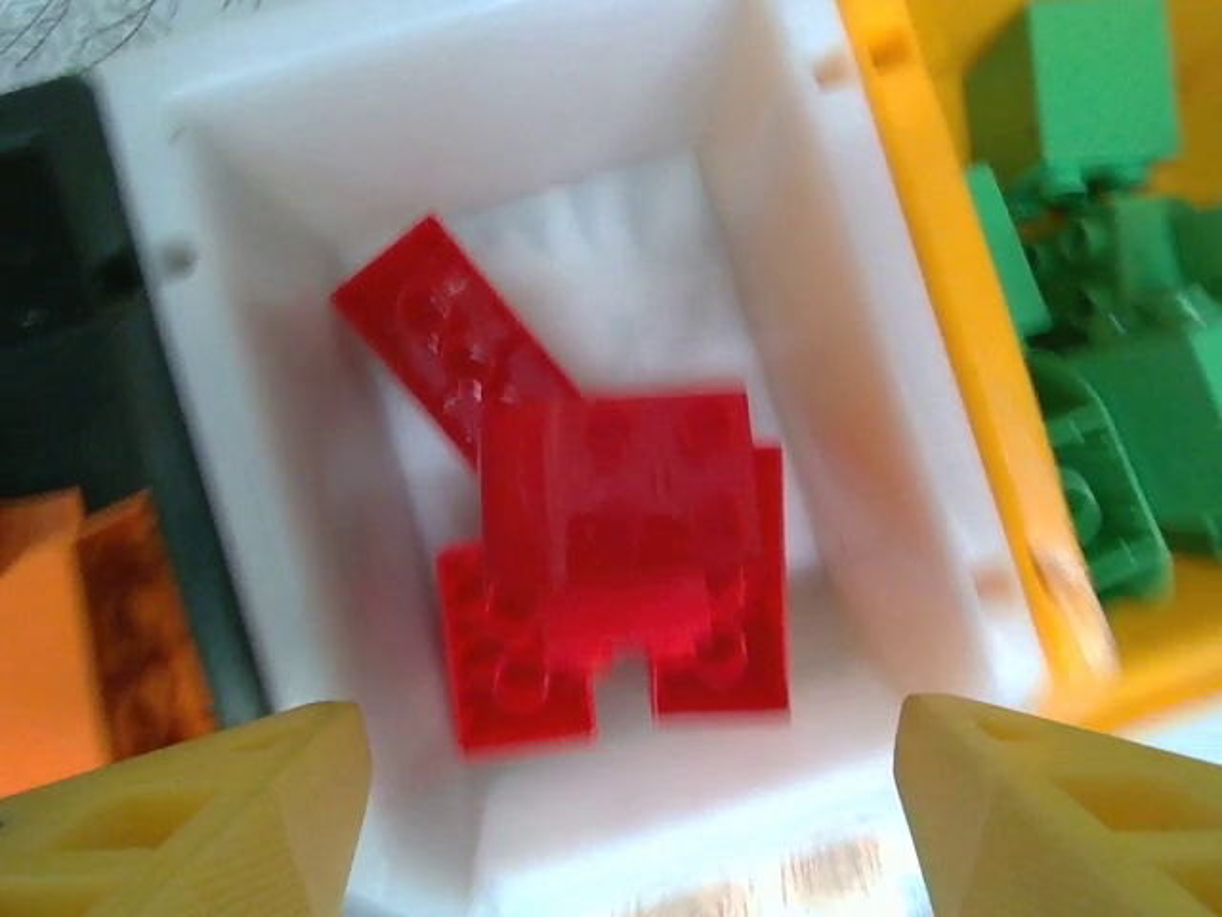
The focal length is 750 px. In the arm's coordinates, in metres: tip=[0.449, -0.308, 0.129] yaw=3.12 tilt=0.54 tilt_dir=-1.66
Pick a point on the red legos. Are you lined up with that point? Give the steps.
Red legos: pixel (611, 556)
Going straight down, the gripper lands at: (620, 664)
Gap right in the picture ≈ -0.001 m
Gap up in the picture ≈ 0.020 m
Picture right, in the arm's axes = (cos(yaw), sin(yaw)) = (cos(3.12), sin(3.12)) = (-1.000, 0.022)
Picture up, in the arm's axes = (-sin(yaw), cos(yaw)) = (-0.022, -1.000)
Move = gap right * picture right + gap up * picture up = -0.001 * (-1.000, 0.022) + 0.020 * (-0.022, -1.000) = (0.001, -0.020) m
New position = tip + move = (0.449, -0.308) + (0.001, -0.020) = (0.450, -0.328) m
Distance to move = sqrt(0.001^2 + (-0.020)^2) = 0.02002 m
Lined up (within 0.02 m)? 0.02002 >= 0.02, so no
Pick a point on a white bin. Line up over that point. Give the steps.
White bin: pixel (900, 478)
Going straight down, the gripper lands at: (620, 664)
Gap right in the picture ≈ 0.048 m
Gap up in the picture ≈ 0.033 m
Picture right, in the arm's axes = (cos(yaw), sin(yaw)) = (cos(3.12), sin(3.12)) = (-1.000, 0.022)
Picture up, in the arm's axes = (-sin(yaw), cos(yaw)) = (-0.022, -1.000)
Move = gap right * picture right + gap up * picture up = 0.048 * (-1.000, 0.022) + 0.033 * (-0.022, -1.000) = (-0.049, -0.032) m
New position = tip + move = (0.449, -0.308) + (-0.049, -0.032) = (0.400, -0.340) m
Distance to move = sqrt((-0.049)^2 + (-0.032)^2) = 0.059 m
Lined up before moving (within 0.02 m)? 0.059 >= 0.02, so no
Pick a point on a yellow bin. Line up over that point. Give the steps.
Yellow bin: pixel (917, 193)
Going straight down, the gripper lands at: (620, 664)
Gap right in the picture ≈ 0.048 m
Gap up in the picture ≈ 0.079 m
Picture right, in the arm's axes = (cos(yaw), sin(yaw)) = (cos(3.12), sin(3.12)) = (-1.000, 0.022)
Picture up, in the arm's axes = (-sin(yaw), cos(yaw)) = (-0.022, -1.000)
Move = gap right * picture right + gap up * picture up = 0.048 * (-1.000, 0.022) + 0.079 * (-0.022, -1.000) = (-0.050, -0.078) m
New position = tip + move = (0.449, -0.308) + (-0.050, -0.078) = (0.399, -0.386) m
Distance to move = sqrt((-0.050)^2 + (-0.078)^2) = 0.093 m
Lined up before moving (within 0.02 m)? 0.093 >= 0.02, so no
